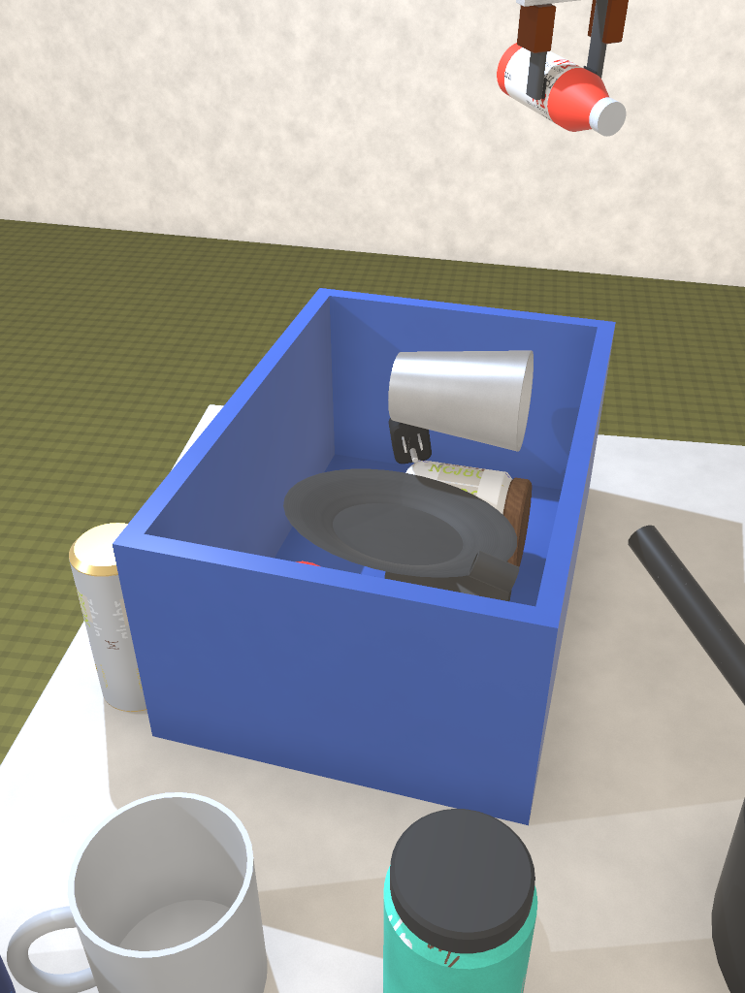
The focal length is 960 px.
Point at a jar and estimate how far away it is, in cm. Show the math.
Location: (458, 907)
Edge pixels: (383, 900), (536, 900)
Span in the image = 536 - 383 = 153 px
Physical span: about 6.7 cm
Distance from the camera = focal length * physical span / span in the image = 960 * 6.7 / 153 = 42.0 cm
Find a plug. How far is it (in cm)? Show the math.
Location: (409, 442)
Edge pixels: (408, 425), (413, 462)
Span in the image = sqrt((413 - 408)^2 + (462 - 425)^2) = 37 px
Physical span: about 3.0 cm
Distance from the camera = focal length * physical span / span in the image = 960 * 3.0 / 37 = 77.8 cm
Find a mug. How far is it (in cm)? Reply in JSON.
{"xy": [157, 903], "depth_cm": 54.8}
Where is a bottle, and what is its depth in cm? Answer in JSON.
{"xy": [564, 93], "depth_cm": 86.4}
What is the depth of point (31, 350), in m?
2.498
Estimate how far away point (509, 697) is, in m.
0.540
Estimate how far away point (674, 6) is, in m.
2.443
